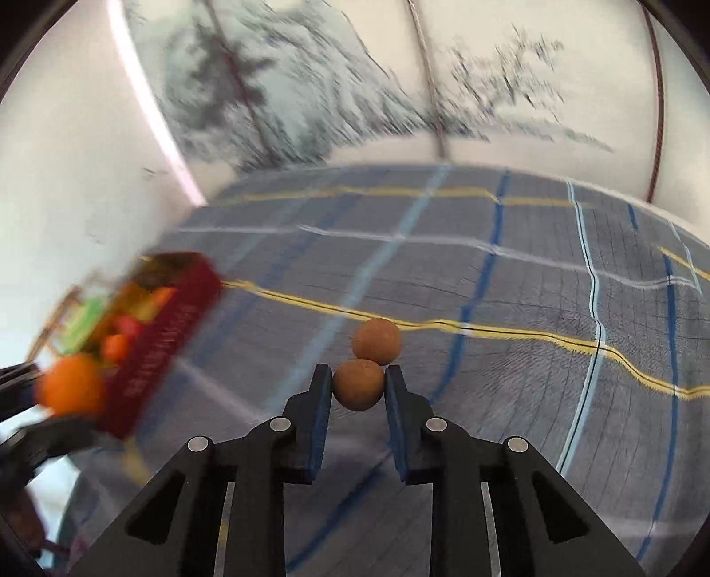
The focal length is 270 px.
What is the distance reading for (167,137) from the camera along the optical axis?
777mm

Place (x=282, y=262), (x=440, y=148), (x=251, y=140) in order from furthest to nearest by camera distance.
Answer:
(x=251, y=140) → (x=440, y=148) → (x=282, y=262)

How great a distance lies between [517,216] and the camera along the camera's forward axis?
0.261 m

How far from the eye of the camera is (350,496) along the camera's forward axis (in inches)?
4.88

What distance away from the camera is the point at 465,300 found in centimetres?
19.5

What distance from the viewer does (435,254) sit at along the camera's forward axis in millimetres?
247

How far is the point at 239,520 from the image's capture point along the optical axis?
4.3cm

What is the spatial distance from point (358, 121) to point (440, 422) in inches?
25.77

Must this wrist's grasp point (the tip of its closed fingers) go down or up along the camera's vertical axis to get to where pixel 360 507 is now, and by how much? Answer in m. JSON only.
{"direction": "down", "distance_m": 0.077}

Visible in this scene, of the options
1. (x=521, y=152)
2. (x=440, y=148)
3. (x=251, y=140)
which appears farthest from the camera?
(x=251, y=140)

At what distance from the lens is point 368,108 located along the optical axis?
0.507 m

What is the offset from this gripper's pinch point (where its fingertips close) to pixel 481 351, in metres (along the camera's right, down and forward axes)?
(0.080, -0.003, 0.033)

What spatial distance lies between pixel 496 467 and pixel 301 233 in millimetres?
329

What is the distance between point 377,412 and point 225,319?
188mm

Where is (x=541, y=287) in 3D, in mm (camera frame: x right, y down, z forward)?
(146, -11, 179)

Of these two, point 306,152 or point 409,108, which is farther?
point 306,152

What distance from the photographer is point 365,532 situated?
10.9cm

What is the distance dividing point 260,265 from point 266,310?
0.281 ft

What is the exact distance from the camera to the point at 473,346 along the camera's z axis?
0.167m

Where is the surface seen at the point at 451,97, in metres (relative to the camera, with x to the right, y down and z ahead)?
(0.193, -0.410, 0.414)

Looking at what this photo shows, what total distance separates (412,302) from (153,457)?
0.879 ft

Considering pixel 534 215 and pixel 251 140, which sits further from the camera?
pixel 251 140

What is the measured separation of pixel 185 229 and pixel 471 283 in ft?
1.974

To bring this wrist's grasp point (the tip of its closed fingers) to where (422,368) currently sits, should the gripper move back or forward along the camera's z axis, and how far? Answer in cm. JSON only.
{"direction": "forward", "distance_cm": 4.2}

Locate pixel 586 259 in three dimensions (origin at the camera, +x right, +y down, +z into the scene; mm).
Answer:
(228, -41, 196)

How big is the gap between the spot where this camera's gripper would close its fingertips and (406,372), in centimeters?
5.5

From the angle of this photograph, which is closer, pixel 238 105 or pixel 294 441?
pixel 294 441
